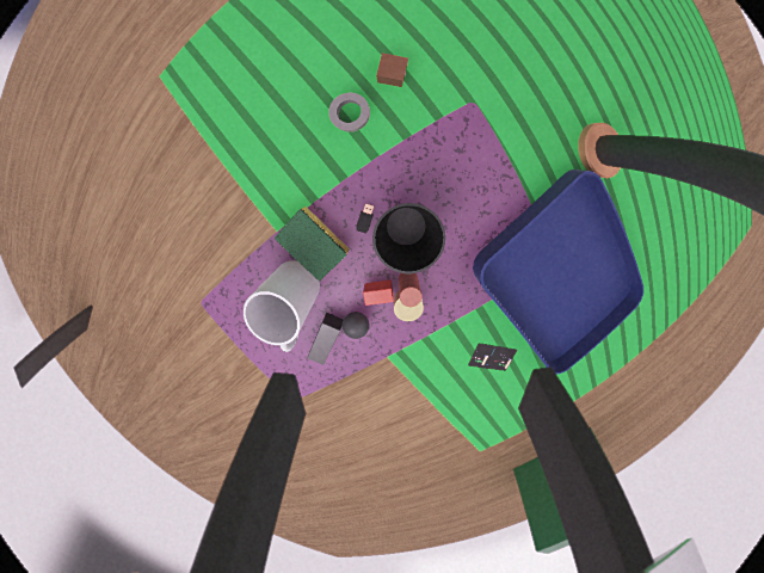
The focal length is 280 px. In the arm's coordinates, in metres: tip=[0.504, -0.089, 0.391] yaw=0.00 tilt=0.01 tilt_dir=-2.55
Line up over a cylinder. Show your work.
Cylinder: pixel (410, 289)
Where the gripper would land: (398, 222)
Gap right in the picture ≈ 0.015 m
Gap up in the picture ≈ -0.074 m
Picture right, in the arm's axes = (cos(yaw), sin(yaw)) = (cos(0.00), sin(0.00)) = (1.000, 0.000)
Picture up, in the arm's axes = (-sin(yaw), cos(yaw)) = (0.000, 1.000)
Move = gap right · picture right + gap up · picture up = 0.015 · (1.000, 0.000) + (-0.074) · (0.000, 1.000) = (0.015, -0.074) m
New position = tip + move = (0.504, -0.089) + (0.015, -0.074) = (0.519, -0.163) m
Distance to move = √(0.015² + (-0.074)²) = 0.076 m
Already lined up (within 0.02 m)? 0.076 ≥ 0.02, so no
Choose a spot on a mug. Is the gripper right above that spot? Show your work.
Mug: pixel (276, 312)
Where the gripper would land: (398, 222)
Gap right in the picture ≈ -0.183 m
Gap up in the picture ≈ -0.122 m
Picture right, in the arm's axes = (cos(yaw), sin(yaw)) = (cos(0.00), sin(0.00)) = (1.000, 0.000)
Picture up, in the arm's axes = (-sin(yaw), cos(yaw)) = (0.000, 1.000)
Move = gap right · picture right + gap up · picture up = -0.183 · (1.000, 0.000) + (-0.122) · (0.000, 1.000) = (-0.183, -0.122) m
New position = tip + move = (0.504, -0.089) + (-0.183, -0.122) = (0.321, -0.211) m
Distance to move = √((-0.183)² + (-0.122)²) = 0.220 m
Lined up (within 0.02 m)? 0.220 ≥ 0.02, so no
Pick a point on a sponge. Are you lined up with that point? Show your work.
Sponge: pixel (312, 244)
Where the gripper would land: (398, 222)
Gap right in the picture ≈ -0.118 m
Gap up in the picture ≈ -0.022 m
Picture right, in the arm's axes = (cos(yaw), sin(yaw)) = (cos(0.00), sin(0.00)) = (1.000, 0.000)
Picture up, in the arm's axes = (-sin(yaw), cos(yaw)) = (0.000, 1.000)
Move = gap right · picture right + gap up · picture up = -0.118 · (1.000, 0.000) + (-0.022) · (0.000, 1.000) = (-0.118, -0.022) m
New position = tip + move = (0.504, -0.089) + (-0.118, -0.022) = (0.386, -0.111) m
Distance to move = √((-0.118)² + (-0.022)²) = 0.120 m
Lined up (within 0.02 m)? 0.120 ≥ 0.02, so no
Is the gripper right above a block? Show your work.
Block: pixel (377, 293)
Where the gripper would land: (398, 222)
Gap right in the picture ≈ -0.028 m
Gap up in the picture ≈ -0.094 m
Picture right, in the arm's axes = (cos(yaw), sin(yaw)) = (cos(0.00), sin(0.00)) = (1.000, 0.000)
Picture up, in the arm's axes = (-sin(yaw), cos(yaw)) = (0.000, 1.000)
Move = gap right · picture right + gap up · picture up = -0.028 · (1.000, 0.000) + (-0.094) · (0.000, 1.000) = (-0.028, -0.094) m
New position = tip + move = (0.504, -0.089) + (-0.028, -0.094) = (0.476, -0.183) m
Distance to move = √((-0.028)² + (-0.094)²) = 0.098 m
Lined up (within 0.02 m)? 0.098 ≥ 0.02, so no
